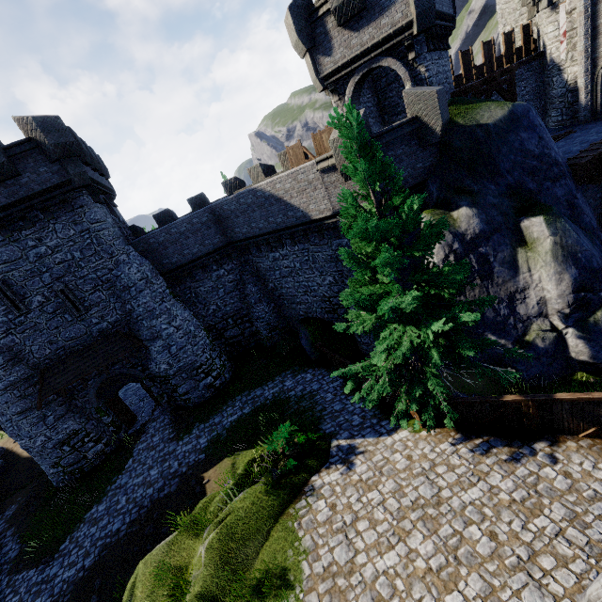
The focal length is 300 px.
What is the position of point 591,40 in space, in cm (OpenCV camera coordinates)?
(1713, -1535, 1777)

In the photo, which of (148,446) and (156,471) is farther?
(148,446)

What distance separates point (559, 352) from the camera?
39.6 ft

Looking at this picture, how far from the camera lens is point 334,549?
7.65 m

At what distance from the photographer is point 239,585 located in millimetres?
7469

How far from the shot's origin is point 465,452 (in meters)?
9.15

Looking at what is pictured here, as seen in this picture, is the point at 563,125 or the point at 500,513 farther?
the point at 563,125

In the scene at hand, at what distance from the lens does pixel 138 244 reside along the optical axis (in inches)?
752

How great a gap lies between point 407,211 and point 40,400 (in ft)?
67.5

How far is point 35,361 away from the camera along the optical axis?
1675 cm

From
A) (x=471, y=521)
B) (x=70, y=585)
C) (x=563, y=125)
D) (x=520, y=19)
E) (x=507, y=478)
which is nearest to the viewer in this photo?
(x=471, y=521)

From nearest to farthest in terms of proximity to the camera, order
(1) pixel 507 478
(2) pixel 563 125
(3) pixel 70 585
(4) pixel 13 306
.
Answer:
(1) pixel 507 478 → (3) pixel 70 585 → (4) pixel 13 306 → (2) pixel 563 125

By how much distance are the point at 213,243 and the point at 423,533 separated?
59.0 ft

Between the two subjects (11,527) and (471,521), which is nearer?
(471,521)

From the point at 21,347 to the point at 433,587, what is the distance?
2086 cm

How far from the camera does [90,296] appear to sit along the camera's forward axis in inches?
672

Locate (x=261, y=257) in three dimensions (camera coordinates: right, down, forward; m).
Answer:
(-2.59, -2.90, 19.98)

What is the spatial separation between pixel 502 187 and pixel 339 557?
47.2 ft

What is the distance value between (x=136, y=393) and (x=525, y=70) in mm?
37026

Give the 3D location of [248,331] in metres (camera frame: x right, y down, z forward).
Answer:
(-4.02, 2.36, 23.20)

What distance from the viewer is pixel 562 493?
24.7ft

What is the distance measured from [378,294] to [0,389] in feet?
65.7

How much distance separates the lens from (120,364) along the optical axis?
1858 cm
